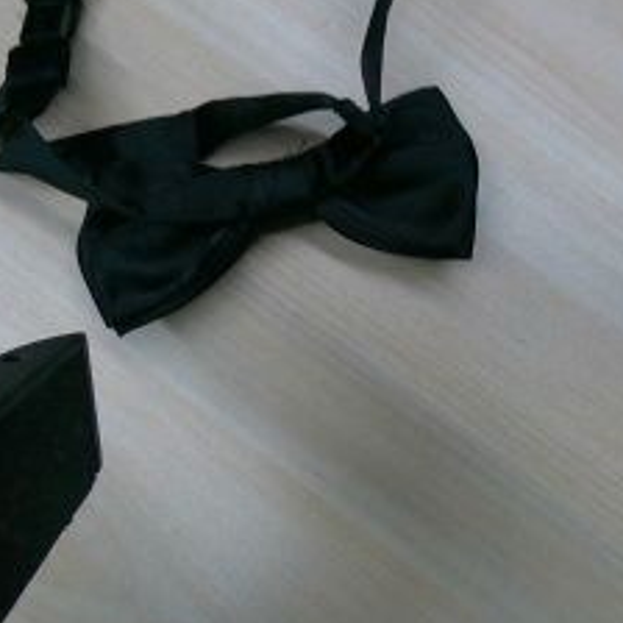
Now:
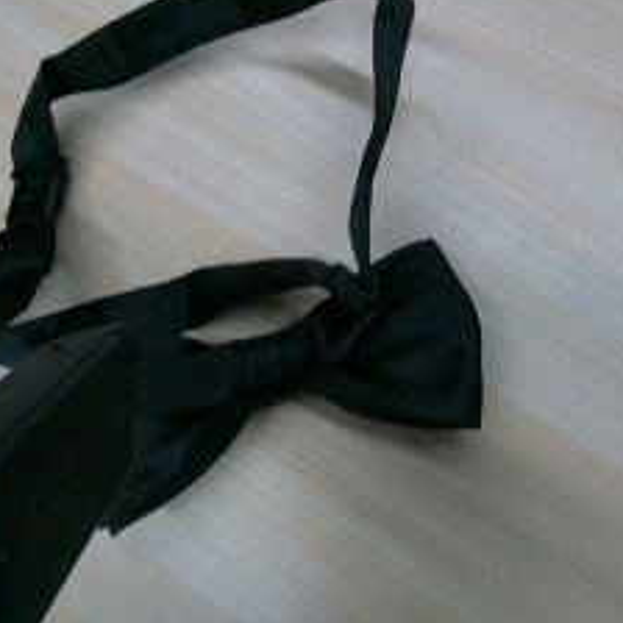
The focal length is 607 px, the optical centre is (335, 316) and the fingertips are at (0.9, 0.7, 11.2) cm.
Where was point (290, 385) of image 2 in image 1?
[296, 208]
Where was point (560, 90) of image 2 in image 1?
out of view
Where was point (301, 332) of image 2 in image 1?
[309, 159]
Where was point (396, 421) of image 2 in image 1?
[392, 249]
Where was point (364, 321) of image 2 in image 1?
[370, 148]
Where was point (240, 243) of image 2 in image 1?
[250, 81]
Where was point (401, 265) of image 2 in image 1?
[406, 108]
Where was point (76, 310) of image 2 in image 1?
[85, 136]
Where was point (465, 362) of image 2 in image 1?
[461, 196]
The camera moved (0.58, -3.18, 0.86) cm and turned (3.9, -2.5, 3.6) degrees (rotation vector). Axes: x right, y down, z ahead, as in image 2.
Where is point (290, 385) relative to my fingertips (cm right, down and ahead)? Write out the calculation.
In image 1: (296, 208)
Lens distortion: small
With the camera's turn undone = (296, 208) rotated by (-3.9, 2.5, -3.6) degrees = (317, 252)
Shift in y = 252 − 385 = -133 px
Pixels from centre = 252 − 316 = -64 px
Depth = (focal length × move down − pixels from centre × move ahead) / shift = (607 × (-3.18) − (-64) × 0.86) / (-133) = (-1930.26 − (-55.04)) / (-133) = -1875.22 / (-133) = 14.1 cm
Right of the camera = (x − centre x) × depth / focal length = (290 − 335) × 14.1 / 607 = -1.0 cm
Down from the camera = (y − centre y) × depth / focal length = (385 − 316) × 14.1 / 607 = 1.6 cm
From the fingertips = (right, down, depth) − fingertips = (-1.0, 1.6, 14.1) − (0.9, 0.7, 11.2) = (-1.9, 0.9, 2.9) cm
Is that point where the fingertips would close? no
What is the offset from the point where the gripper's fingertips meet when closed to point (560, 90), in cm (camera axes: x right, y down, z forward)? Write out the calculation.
In image 1: out of view, so can't triangulate
Depth by eye ≈ 16.2 cm
Right of the camera = (x − centre x) × depth / focal length = (560 − 335) × 16.2 / 607 = 6.0 cm
Down from the camera = (y − centre y) × depth / focal length = (90 − 316) × 16.2 / 607 = -6.0 cm
From the fingertips = (right, down, depth) − fingertips = (6.0, -6.0, 16.2) − (0.9, 0.7, 11.2) = (5.1, -6.7, 5.0) cm
Is that point where the fingertips would close? no
